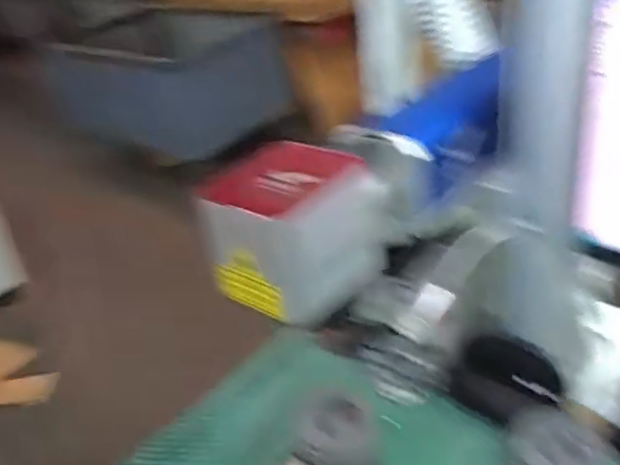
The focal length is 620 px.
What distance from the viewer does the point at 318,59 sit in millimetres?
2820

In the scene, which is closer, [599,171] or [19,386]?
[599,171]

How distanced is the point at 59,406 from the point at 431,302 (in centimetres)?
193.6

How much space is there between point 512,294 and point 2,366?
6.452ft

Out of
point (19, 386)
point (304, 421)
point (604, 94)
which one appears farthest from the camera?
point (19, 386)

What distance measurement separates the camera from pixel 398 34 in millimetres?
1206

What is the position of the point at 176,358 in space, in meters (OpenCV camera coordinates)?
(-0.490, 0.465, 2.267)

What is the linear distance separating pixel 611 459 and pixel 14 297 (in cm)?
218.0

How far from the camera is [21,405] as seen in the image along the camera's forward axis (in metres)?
2.112

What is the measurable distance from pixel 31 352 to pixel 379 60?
66.36 inches

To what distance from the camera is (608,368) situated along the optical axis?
81.8 cm

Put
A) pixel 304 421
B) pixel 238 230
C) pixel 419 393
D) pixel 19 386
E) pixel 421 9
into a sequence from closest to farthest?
1. pixel 238 230
2. pixel 304 421
3. pixel 419 393
4. pixel 421 9
5. pixel 19 386

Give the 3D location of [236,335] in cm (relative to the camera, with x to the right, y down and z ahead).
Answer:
(-26.8, 37.3, 224.3)

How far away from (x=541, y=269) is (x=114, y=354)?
179.9 centimetres

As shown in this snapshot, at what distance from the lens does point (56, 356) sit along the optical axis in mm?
2261

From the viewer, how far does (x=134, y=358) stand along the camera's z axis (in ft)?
7.417

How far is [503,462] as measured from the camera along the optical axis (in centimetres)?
64.3

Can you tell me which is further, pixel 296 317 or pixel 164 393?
pixel 164 393

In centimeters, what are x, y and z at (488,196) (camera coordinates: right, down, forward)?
(20.7, -4.2, 71.5)

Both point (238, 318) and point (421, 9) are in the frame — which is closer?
point (421, 9)

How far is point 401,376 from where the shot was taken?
0.828 meters

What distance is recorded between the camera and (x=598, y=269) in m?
0.829

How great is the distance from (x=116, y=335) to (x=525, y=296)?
176.1cm
